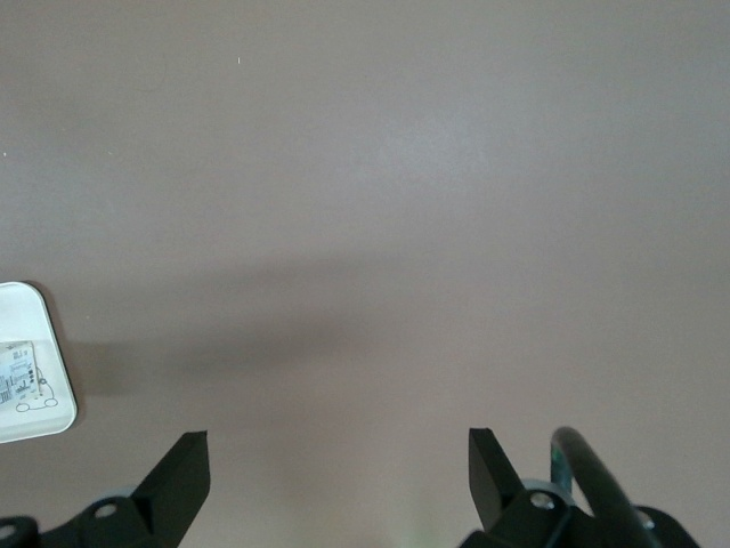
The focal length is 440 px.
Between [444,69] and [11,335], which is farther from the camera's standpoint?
[11,335]

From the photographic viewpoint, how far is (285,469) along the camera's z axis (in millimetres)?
646

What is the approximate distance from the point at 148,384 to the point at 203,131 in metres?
0.356

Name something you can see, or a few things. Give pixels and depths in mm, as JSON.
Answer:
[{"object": "tray", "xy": [46, 404], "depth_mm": 614}]

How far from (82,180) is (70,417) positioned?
0.331m

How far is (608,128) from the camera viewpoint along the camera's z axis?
22.05 inches

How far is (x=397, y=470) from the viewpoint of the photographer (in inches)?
25.50

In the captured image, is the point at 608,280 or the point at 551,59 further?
the point at 608,280

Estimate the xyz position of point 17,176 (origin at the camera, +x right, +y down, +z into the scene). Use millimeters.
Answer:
(-452, -128, 565)

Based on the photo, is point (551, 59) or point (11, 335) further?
point (11, 335)

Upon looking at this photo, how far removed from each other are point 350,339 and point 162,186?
0.319 m

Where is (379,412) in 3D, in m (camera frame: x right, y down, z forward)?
(0.017, 0.195, 0.630)

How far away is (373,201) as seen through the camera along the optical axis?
576 mm

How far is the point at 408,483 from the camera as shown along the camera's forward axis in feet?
2.138

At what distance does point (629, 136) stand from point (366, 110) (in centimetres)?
33.8

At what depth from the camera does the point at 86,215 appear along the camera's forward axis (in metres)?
0.575

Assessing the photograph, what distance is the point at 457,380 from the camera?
0.622 meters

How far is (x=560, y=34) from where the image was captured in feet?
1.770
